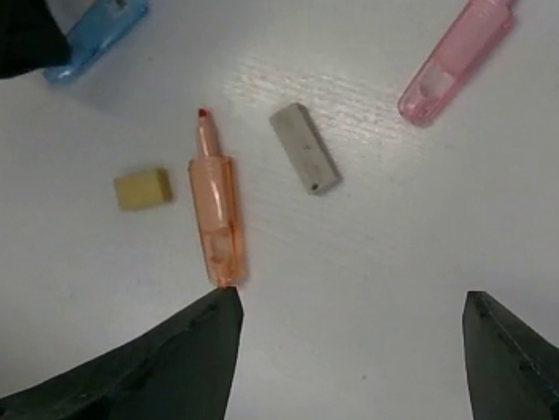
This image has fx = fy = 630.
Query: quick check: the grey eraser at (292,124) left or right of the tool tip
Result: To bring the tool in line with the grey eraser at (292,124), nudge it left.
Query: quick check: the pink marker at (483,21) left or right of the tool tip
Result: To bring the tool in line with the pink marker at (483,21), nudge it right.
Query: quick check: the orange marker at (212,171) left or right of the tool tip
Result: To bring the tool in line with the orange marker at (212,171), nudge it left.
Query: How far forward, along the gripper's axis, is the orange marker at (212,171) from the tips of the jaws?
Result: Measured along the approach axis, the fingertips are short of the orange marker at (212,171) by 19.2 centimeters.
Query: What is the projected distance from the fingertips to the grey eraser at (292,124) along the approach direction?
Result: Counting only the direction the gripper points, the grey eraser at (292,124) is ahead of the jaw tips by 20.7 centimeters.
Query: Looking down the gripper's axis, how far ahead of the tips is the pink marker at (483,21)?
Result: Projected onto the approach axis, the distance from the fingertips to the pink marker at (483,21) comes to 23.2 centimeters.
